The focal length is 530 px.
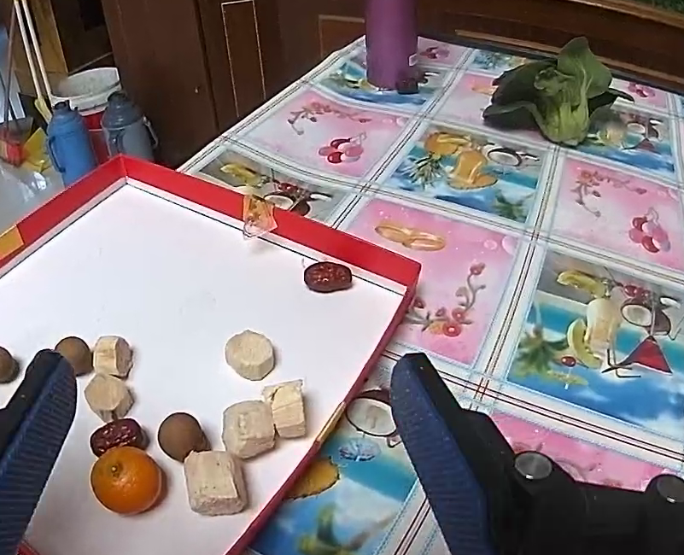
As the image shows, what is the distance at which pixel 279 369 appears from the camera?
28.9 cm

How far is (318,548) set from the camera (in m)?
0.22

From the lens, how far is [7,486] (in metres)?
0.07

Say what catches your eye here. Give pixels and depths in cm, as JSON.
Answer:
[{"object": "chunk", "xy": [213, 481], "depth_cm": 21.5}, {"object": "small dark fruit", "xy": [405, 82], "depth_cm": 56.7}, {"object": "fruit-print tablecloth", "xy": [666, 325], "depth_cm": 31.2}]

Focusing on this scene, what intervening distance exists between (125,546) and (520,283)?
0.28 m

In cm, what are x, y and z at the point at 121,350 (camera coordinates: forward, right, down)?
(26.8, -11.9, 4.2)

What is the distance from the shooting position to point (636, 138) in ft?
1.63

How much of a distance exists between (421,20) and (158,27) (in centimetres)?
80.5

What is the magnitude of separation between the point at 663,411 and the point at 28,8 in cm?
227.8

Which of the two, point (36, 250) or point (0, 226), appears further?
point (0, 226)

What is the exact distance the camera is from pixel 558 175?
17.51 inches

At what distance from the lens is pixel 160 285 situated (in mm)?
327

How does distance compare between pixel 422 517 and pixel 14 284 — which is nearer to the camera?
pixel 422 517

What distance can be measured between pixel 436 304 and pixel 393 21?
35.1 cm

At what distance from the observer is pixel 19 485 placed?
0.07 m

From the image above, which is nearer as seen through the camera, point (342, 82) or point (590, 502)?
point (590, 502)

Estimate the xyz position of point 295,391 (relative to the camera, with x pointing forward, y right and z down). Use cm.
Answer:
(24.9, -2.1, 5.5)

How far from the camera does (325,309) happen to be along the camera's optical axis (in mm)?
324
